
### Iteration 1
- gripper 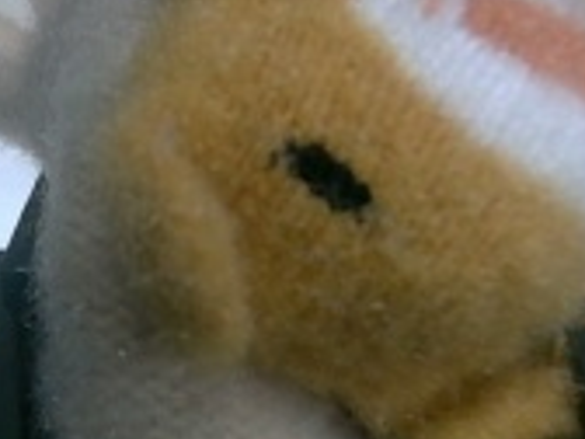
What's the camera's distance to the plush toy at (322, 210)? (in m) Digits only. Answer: 0.06
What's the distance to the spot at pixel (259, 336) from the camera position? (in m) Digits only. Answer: 0.06
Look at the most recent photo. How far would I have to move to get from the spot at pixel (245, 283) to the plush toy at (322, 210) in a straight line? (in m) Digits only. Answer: 0.01
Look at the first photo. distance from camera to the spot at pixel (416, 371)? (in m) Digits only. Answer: 0.07

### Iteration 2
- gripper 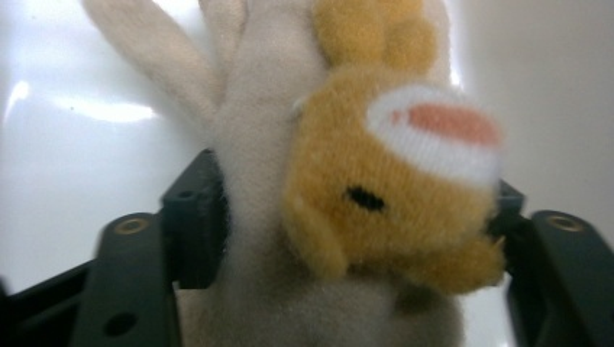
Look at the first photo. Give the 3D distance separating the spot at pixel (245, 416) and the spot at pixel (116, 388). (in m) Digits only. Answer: 0.01
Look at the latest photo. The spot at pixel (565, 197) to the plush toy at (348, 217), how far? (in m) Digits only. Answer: 0.15

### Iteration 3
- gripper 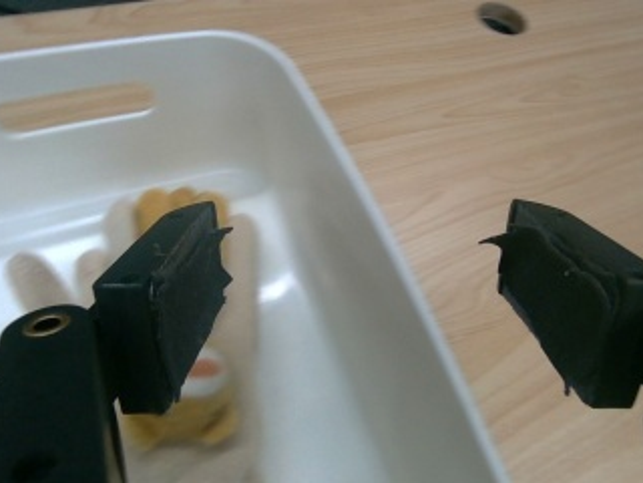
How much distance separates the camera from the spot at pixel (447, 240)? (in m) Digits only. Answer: 0.28
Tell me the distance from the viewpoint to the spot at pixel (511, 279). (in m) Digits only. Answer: 0.10
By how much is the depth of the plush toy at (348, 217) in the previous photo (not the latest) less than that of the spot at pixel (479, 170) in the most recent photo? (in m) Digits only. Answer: 0.25
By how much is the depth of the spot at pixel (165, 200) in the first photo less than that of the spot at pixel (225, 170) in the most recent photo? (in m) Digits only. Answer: 0.22
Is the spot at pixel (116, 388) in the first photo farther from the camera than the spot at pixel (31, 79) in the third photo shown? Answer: No
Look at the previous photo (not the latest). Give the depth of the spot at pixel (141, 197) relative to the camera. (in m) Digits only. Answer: 0.11
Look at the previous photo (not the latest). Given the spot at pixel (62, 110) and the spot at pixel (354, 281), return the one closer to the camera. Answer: spot at pixel (354, 281)
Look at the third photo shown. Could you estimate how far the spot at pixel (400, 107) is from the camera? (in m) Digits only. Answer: 0.34
